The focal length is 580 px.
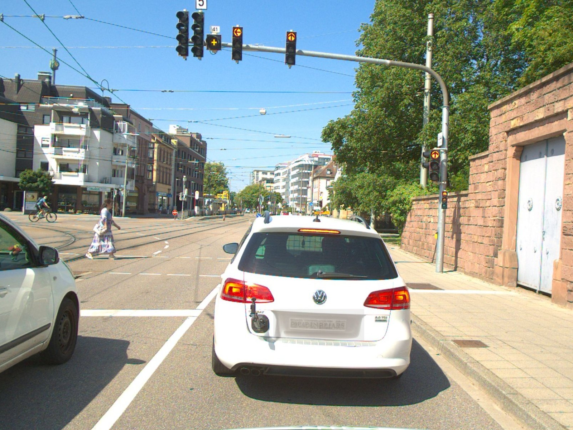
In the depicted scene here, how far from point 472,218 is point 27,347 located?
12197mm

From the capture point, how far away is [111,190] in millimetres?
76763

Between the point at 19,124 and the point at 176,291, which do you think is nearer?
the point at 176,291

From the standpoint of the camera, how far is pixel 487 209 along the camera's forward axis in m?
13.5

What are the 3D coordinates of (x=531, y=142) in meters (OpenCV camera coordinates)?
(5.06, -1.43, 11.79)

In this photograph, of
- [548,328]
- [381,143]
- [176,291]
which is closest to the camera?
[548,328]

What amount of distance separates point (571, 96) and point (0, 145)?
6922 centimetres

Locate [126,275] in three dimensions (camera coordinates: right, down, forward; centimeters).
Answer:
(-349, 125, 1274)

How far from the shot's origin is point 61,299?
538cm

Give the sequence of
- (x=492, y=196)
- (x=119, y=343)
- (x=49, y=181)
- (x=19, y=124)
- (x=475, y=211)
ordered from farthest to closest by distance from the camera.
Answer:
1. (x=19, y=124)
2. (x=49, y=181)
3. (x=475, y=211)
4. (x=492, y=196)
5. (x=119, y=343)

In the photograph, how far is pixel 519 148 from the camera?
12.1 m

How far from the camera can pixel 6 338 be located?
4.32 m

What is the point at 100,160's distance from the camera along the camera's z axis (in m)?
71.7

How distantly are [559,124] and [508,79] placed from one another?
1434 cm

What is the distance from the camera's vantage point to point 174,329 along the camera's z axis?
715cm

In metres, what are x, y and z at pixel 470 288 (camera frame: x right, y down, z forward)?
(3.71, 1.41, 11.61)

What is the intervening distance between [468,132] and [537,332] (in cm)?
1457

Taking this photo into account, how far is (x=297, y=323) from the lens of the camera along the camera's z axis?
15.1ft

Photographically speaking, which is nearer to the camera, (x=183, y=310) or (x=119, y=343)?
(x=119, y=343)

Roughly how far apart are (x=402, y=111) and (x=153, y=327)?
1980 centimetres

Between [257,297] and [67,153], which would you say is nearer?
[257,297]

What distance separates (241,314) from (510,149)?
9.64 metres

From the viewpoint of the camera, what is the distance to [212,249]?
21546mm
